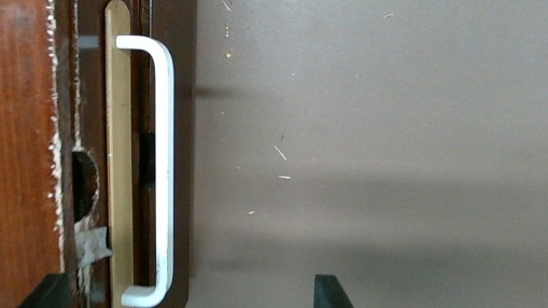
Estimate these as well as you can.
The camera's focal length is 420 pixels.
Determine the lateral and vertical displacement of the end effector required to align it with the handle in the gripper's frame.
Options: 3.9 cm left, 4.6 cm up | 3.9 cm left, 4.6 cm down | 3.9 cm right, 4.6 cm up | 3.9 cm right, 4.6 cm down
3.9 cm left, 4.6 cm down
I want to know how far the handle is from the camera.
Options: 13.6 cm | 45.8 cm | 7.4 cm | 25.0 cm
25.0 cm
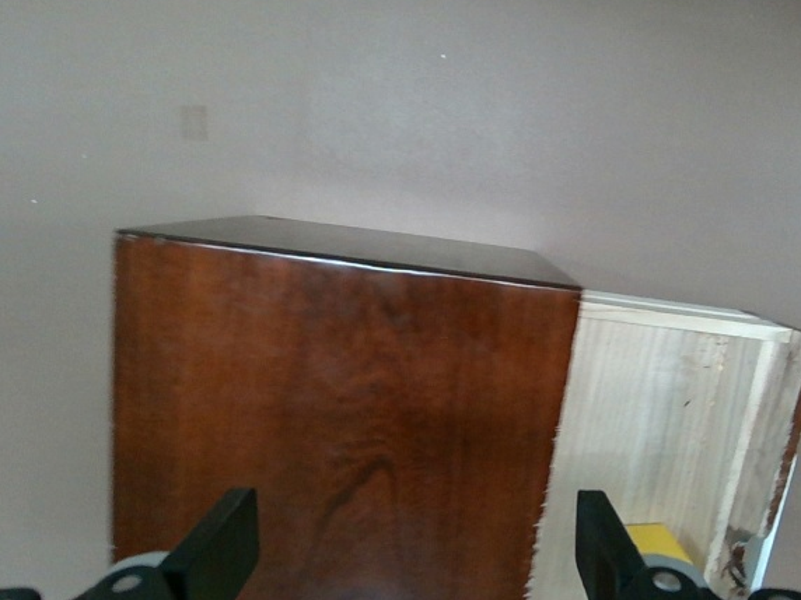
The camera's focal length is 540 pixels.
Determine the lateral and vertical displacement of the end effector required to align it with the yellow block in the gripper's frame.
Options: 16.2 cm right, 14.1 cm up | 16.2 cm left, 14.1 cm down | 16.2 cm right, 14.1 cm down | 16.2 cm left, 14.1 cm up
16.2 cm right, 14.1 cm down
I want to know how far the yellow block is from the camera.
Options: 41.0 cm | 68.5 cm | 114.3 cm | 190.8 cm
41.0 cm
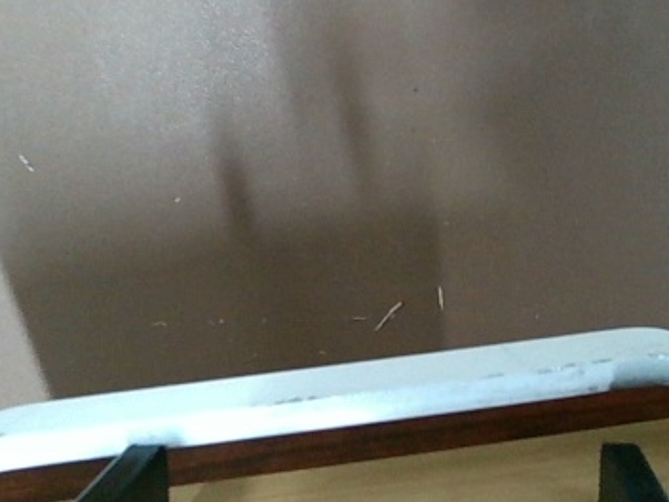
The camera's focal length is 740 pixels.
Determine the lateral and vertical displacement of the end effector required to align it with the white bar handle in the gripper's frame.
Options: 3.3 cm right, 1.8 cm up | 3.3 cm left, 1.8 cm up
3.3 cm left, 1.8 cm up
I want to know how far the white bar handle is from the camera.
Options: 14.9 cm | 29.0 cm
14.9 cm
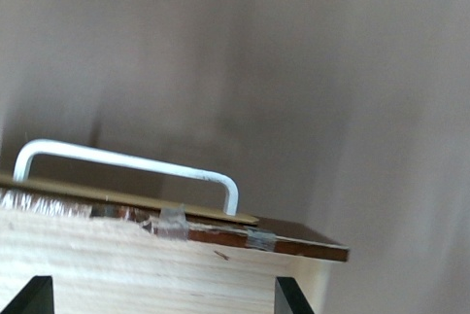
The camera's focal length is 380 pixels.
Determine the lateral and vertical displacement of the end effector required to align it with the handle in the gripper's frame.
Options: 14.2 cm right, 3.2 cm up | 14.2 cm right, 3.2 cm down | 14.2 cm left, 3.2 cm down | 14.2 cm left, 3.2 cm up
14.2 cm left, 3.2 cm up
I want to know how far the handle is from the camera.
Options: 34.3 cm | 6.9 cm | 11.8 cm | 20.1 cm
34.3 cm
